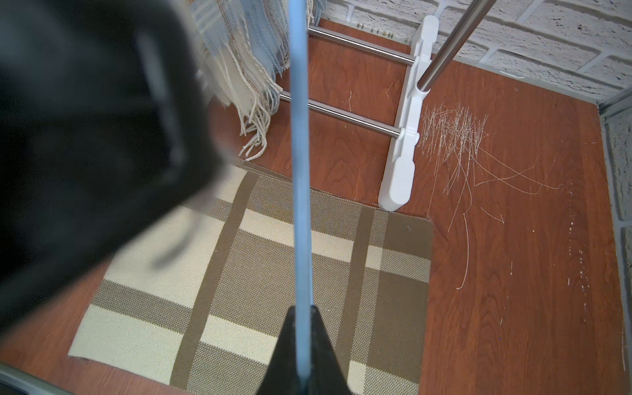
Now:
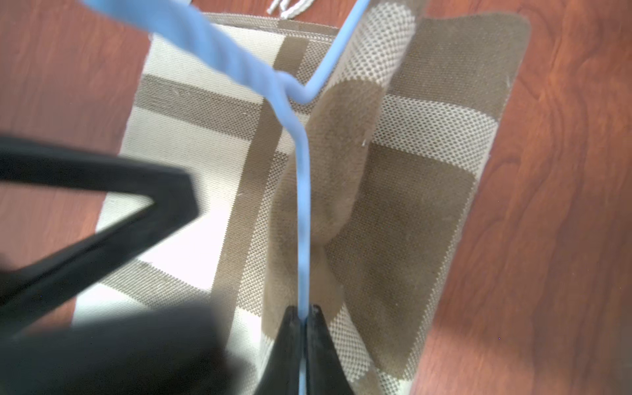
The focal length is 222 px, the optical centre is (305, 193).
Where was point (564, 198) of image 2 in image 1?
[361, 256]
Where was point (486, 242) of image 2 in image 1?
[335, 275]
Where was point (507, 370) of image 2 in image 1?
[341, 331]
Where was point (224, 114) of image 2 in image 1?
[212, 205]
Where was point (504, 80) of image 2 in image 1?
[341, 208]
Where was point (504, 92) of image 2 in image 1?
[341, 213]
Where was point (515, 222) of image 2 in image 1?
[345, 267]
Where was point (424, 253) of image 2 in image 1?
hidden
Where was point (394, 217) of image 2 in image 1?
hidden
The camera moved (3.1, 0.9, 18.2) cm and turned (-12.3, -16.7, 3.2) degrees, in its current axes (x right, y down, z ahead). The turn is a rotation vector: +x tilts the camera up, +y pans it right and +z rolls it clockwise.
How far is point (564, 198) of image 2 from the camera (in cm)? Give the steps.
Match in image 1: (361, 256)
Lens distortion: small
Without the rotation = (361, 256) rotated by (12.3, 16.7, -3.2) degrees = (437, 206)
Disparity in x = 437 − 564 = -127 px
Pixels from centre = 437 − 305 = 132 px
Depth = (focal length × move right − pixels from centre × move ahead) / disparity = (222 × 3.1 − 132 × 18.2) / (-127) = (688.2 − 2402.4) / (-127) = -1714.2 / (-127) = 13.5 cm
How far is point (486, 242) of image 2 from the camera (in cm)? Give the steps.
Match in image 1: (335, 275)
Lens distortion: small
Without the rotation = (335, 275) rotated by (12.3, 16.7, -3.2) degrees = (406, 225)
Disparity in x = 406 − 486 = -80 px
Pixels from centre = 406 − 305 = 101 px
Depth = (focal length × move right − pixels from centre × move ahead) / disparity = (222 × 3.1 − 101 × 18.2) / (-80) = (688.2 − 1838.2) / (-80) = -1150 / (-80) = 14.4 cm
